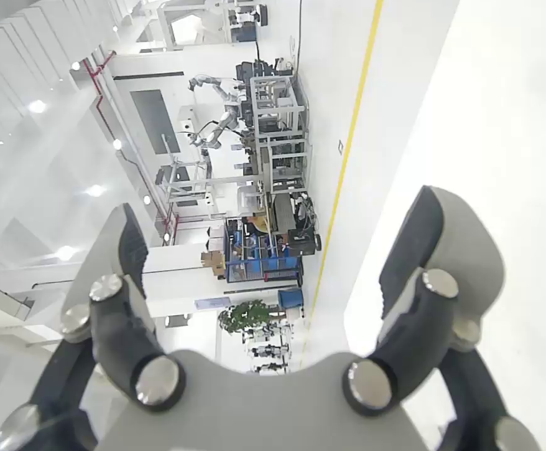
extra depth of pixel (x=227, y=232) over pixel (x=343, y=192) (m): 3.02
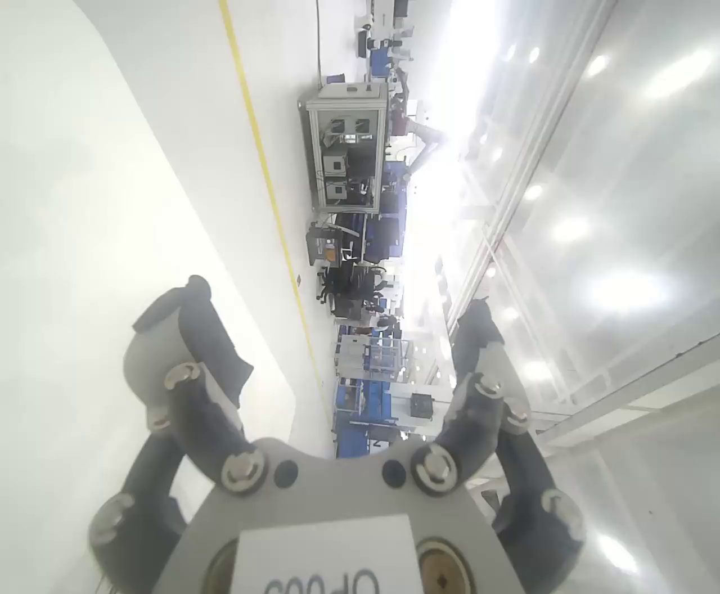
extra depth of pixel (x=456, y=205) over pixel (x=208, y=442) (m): 5.92
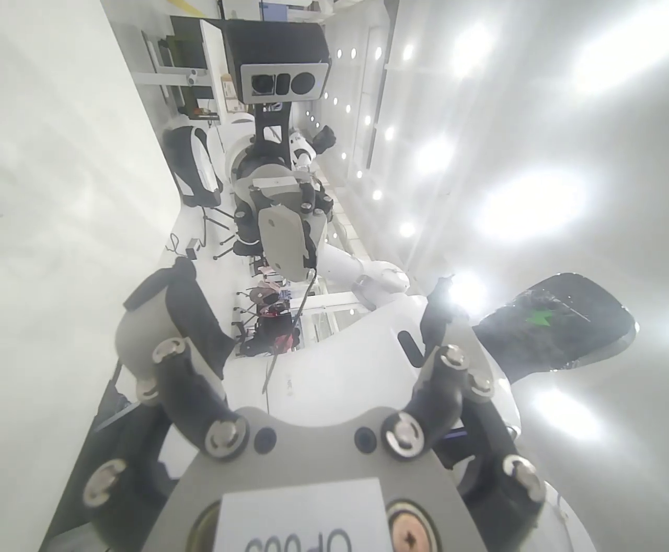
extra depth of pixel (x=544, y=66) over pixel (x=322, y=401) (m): 2.64
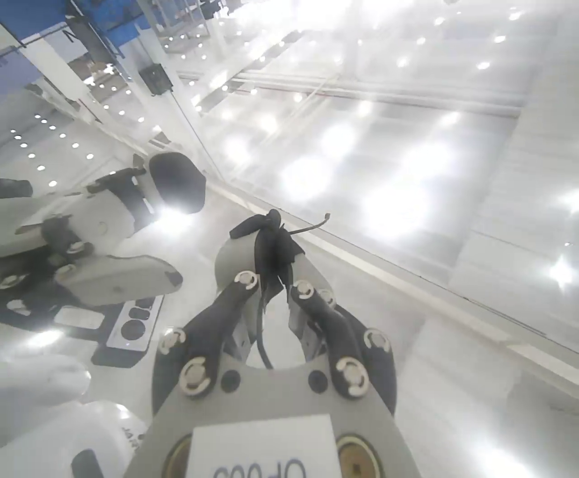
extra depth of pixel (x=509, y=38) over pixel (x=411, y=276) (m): 0.91
